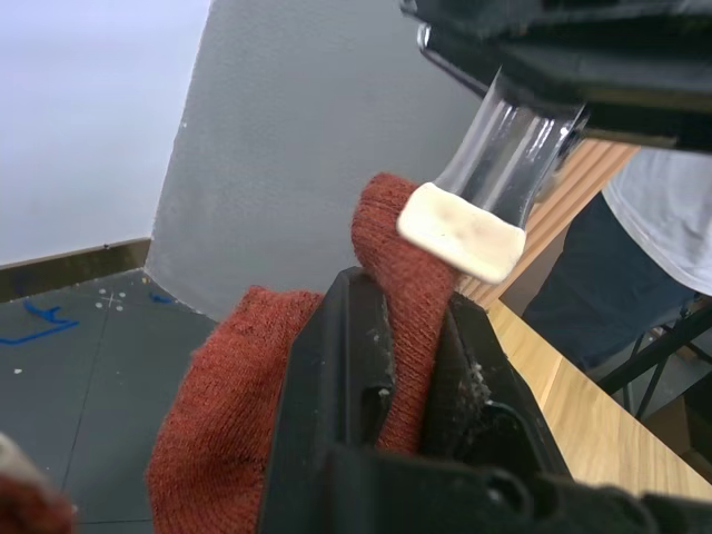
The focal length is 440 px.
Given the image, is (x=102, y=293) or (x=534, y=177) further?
(x=102, y=293)

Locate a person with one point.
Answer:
(658, 245)

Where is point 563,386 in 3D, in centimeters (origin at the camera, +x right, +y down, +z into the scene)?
(20.1, 11.6, 41.9)

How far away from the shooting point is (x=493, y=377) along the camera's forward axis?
2.58 inches

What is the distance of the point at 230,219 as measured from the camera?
3.000 ft

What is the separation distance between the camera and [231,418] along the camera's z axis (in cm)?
8.0

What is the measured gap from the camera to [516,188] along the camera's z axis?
79mm

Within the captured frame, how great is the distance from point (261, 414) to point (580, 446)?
1.230 ft

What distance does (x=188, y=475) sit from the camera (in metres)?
0.077

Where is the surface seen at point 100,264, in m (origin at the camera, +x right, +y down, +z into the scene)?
(-0.511, -0.004, 0.872)

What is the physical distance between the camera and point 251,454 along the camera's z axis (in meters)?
0.080

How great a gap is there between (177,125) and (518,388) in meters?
0.870

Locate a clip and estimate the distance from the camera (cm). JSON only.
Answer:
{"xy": [462, 231], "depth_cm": 7.7}

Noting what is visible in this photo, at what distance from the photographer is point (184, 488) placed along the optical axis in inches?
3.03

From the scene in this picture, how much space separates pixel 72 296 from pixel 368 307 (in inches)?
38.07

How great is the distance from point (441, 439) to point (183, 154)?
2.946 ft

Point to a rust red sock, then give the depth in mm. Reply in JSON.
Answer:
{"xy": [223, 446], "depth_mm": 79}

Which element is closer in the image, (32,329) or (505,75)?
(505,75)

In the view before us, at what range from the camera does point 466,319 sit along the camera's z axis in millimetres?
75
